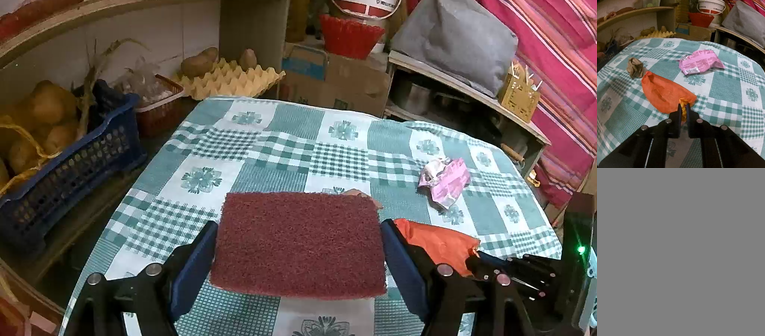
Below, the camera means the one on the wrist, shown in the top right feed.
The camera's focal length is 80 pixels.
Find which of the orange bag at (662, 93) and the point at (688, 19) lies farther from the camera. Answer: The point at (688, 19) is further away.
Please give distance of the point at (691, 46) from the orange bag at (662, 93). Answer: Close to 22.2 cm.
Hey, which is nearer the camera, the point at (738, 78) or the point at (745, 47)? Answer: The point at (738, 78).
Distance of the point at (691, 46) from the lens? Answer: I'd say 27.7 cm.
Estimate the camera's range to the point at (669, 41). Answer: Around 30.3 cm.
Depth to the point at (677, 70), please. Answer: Roughly 19.1 cm.
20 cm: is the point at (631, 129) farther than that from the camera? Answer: nope
